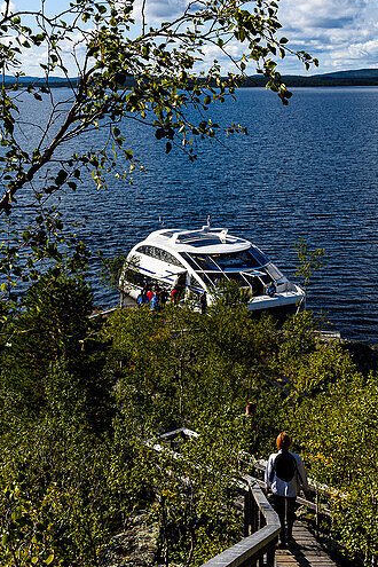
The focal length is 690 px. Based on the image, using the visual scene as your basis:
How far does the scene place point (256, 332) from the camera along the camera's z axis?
23.5 m

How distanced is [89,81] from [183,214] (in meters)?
53.5

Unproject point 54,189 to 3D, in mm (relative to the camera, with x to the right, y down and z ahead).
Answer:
(-1045, -726, 5377)

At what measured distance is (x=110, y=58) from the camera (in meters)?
5.19

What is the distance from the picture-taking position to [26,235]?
17.7 ft

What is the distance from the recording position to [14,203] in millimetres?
5712

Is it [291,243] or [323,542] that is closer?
[323,542]

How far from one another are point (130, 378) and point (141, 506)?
6.03m

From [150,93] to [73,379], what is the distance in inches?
563

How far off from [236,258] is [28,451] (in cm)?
2007

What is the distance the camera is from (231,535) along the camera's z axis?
10585 mm

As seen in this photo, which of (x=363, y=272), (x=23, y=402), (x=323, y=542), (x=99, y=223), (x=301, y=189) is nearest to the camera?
(x=323, y=542)

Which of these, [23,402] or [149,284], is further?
[149,284]

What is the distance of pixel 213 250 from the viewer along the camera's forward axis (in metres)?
31.9

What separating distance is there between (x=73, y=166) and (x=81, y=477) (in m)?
10.6

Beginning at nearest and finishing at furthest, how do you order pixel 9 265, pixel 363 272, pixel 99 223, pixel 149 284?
pixel 9 265 < pixel 149 284 < pixel 363 272 < pixel 99 223

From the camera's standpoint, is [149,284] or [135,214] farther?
[135,214]

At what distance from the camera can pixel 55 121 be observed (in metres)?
6.12

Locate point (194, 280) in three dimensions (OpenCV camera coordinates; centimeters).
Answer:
(22, -14, 3039)

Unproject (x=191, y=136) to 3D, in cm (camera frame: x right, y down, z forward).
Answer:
(2, -119, 567)

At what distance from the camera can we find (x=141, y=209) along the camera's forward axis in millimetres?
61875

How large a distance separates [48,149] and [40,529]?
14.5 feet

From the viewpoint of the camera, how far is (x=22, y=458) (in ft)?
36.7
